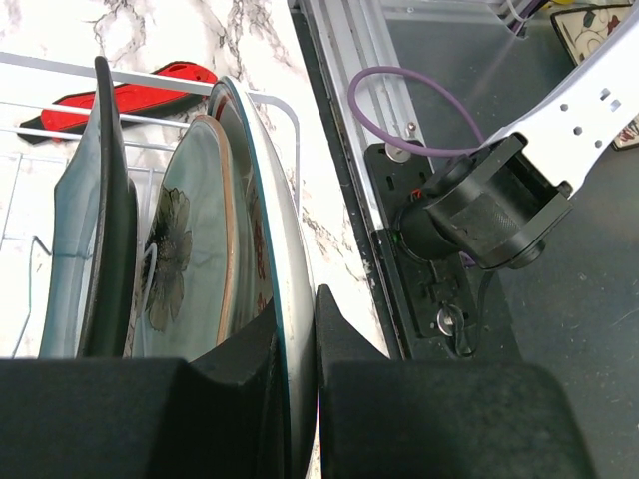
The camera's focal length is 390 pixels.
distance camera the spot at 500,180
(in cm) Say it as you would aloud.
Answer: Twenty-six centimetres.
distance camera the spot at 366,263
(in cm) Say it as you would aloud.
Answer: Thirty-eight centimetres.
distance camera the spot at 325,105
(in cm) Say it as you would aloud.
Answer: Forty-one centimetres.
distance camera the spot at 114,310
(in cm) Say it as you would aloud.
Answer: Thirteen centimetres.
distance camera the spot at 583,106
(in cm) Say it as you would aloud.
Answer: Twenty-six centimetres.
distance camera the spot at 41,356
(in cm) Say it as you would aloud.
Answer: Twenty-six centimetres.
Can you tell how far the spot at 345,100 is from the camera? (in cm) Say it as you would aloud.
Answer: Forty-one centimetres.
